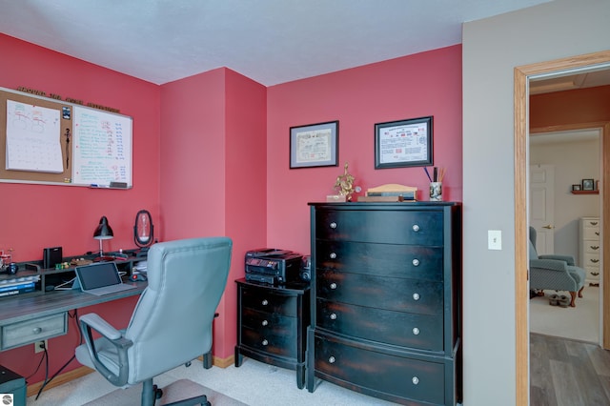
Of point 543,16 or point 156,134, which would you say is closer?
point 543,16

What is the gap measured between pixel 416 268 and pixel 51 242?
269 cm

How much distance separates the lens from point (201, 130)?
3006 millimetres

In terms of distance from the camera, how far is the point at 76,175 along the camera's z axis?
2.68 m

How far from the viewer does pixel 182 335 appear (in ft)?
6.12

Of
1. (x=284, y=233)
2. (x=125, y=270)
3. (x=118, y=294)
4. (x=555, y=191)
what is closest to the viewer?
(x=118, y=294)

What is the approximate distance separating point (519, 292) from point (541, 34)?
1.54 meters

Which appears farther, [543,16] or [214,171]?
[214,171]

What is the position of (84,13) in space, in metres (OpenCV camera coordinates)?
(-1.37, -1.18, 2.06)

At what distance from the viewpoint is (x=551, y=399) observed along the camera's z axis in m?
2.36

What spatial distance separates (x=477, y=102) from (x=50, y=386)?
3.61 metres

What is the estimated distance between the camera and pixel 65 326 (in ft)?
6.40

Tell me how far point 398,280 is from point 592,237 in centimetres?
536

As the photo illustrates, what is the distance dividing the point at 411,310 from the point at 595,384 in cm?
179

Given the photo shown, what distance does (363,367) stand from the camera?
2.22 metres

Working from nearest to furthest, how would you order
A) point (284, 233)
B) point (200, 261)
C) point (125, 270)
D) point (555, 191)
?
point (200, 261), point (125, 270), point (284, 233), point (555, 191)

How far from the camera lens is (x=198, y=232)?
3012 millimetres

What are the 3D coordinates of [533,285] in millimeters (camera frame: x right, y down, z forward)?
(3020, 1091, 4395)

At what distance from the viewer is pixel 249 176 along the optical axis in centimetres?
314

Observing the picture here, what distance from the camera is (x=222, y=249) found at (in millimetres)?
1922

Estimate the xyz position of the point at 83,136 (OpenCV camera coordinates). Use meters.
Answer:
(-1.82, -0.54, 2.72)

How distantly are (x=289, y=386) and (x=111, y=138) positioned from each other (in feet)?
8.34

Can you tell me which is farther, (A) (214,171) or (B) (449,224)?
(A) (214,171)
